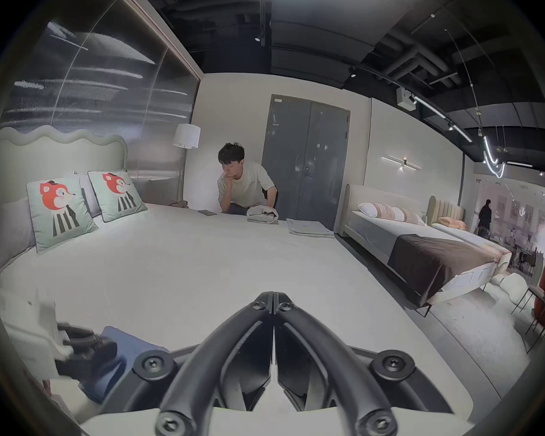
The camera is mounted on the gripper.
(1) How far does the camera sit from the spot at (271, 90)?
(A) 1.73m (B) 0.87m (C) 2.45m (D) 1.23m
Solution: (C) 2.45m
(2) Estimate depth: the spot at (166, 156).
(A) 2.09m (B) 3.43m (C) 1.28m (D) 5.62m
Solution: (A) 2.09m
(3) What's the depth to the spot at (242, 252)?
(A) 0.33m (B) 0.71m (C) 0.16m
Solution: (B) 0.71m
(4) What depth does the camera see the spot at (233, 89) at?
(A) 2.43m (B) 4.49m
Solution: (A) 2.43m
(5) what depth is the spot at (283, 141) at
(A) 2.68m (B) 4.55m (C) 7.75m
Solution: (A) 2.68m
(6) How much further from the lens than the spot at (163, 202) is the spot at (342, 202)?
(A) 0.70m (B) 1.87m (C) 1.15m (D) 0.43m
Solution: (A) 0.70m
